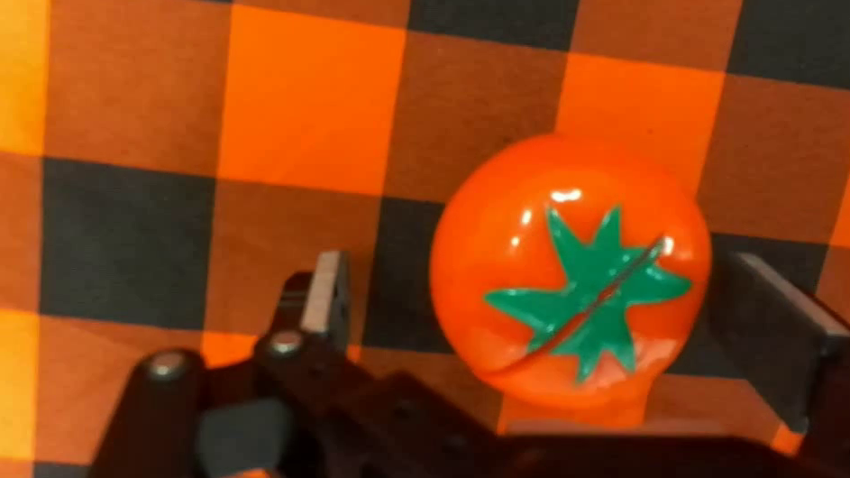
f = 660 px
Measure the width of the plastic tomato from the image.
Probably around 57mm.
